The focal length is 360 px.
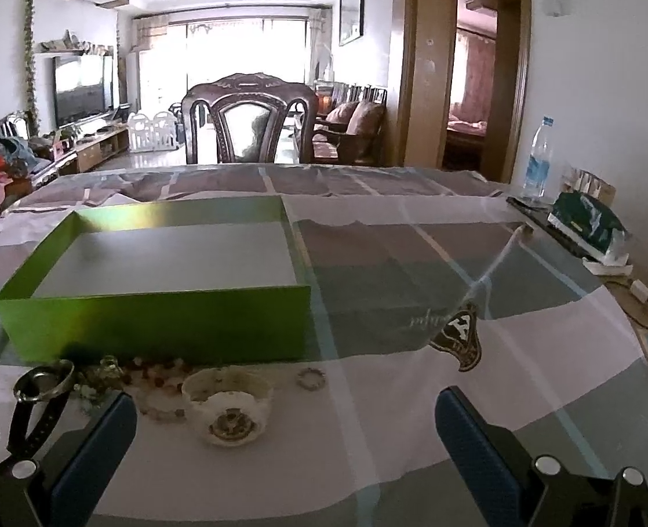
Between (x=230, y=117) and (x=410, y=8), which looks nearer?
(x=230, y=117)

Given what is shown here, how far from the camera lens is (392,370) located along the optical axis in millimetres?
291

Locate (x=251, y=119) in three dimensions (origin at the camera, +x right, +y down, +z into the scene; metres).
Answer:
(-0.225, -0.474, 1.081)

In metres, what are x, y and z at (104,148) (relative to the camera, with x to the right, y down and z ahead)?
(-2.699, -1.511, 3.687)

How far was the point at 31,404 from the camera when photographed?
7.29 inches

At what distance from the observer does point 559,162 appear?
0.839 m

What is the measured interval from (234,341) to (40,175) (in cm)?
324.3

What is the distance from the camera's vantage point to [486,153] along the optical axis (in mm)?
3180

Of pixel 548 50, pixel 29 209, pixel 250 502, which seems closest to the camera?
pixel 250 502

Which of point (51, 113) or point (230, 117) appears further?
point (51, 113)

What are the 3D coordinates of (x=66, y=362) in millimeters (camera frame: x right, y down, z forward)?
(-206, 77, 225)

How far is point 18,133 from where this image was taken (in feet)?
7.960

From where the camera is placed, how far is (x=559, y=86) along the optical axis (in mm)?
822

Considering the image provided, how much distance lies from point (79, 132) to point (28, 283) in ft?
14.144

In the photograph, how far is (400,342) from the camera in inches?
12.71

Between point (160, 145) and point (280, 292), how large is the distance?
492.4 cm

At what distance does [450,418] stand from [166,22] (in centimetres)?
643.1

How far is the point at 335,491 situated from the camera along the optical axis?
0.190 meters

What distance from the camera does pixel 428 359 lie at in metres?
0.305

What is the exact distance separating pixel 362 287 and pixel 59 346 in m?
0.316

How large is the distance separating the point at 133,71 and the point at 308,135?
5.417 meters

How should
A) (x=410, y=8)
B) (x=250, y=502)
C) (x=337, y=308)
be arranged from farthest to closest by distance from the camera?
(x=410, y=8) > (x=337, y=308) > (x=250, y=502)

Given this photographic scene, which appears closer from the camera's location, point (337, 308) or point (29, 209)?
point (337, 308)
